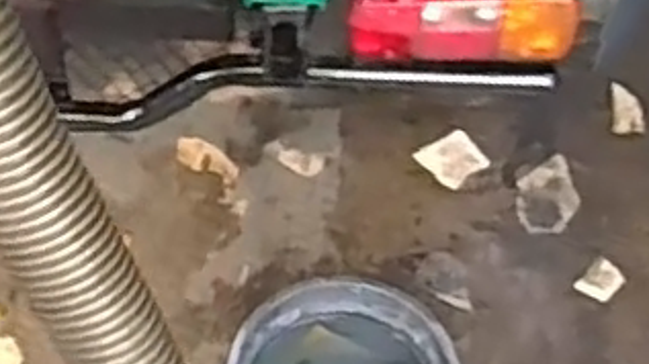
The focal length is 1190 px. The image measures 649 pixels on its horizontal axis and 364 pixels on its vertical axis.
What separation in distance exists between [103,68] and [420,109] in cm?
57.7

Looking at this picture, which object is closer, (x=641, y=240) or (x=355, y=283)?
(x=355, y=283)

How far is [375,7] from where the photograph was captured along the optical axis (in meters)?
1.141

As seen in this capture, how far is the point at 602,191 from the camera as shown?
179.7 cm

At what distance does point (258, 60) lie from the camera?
1244 mm

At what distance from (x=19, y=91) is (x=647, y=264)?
1.461 meters

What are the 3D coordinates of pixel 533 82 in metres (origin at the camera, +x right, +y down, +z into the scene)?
(0.209, -0.100, 1.246)

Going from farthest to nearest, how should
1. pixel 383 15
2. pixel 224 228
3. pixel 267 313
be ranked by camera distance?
pixel 224 228 → pixel 267 313 → pixel 383 15

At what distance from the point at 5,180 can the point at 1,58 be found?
0.043 m

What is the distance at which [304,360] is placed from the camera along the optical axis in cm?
148.5

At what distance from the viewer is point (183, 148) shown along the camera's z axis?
1.762 metres

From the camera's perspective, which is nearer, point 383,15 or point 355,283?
point 383,15

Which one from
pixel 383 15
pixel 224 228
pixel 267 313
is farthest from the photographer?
pixel 224 228

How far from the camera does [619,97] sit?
6.151 ft

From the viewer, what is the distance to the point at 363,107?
6.020 feet

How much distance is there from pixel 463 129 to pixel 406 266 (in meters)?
0.250

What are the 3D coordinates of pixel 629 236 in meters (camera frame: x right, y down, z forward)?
(0.430, 0.078, 1.751)

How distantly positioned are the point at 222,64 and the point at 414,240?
1.838ft

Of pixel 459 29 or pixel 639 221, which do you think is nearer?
pixel 459 29

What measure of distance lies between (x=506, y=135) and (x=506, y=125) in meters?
0.016

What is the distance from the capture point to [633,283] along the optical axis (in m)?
1.716

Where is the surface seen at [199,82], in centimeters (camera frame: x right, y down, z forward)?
(-13.1, -10.4, 125.2)

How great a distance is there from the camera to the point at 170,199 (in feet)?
5.607
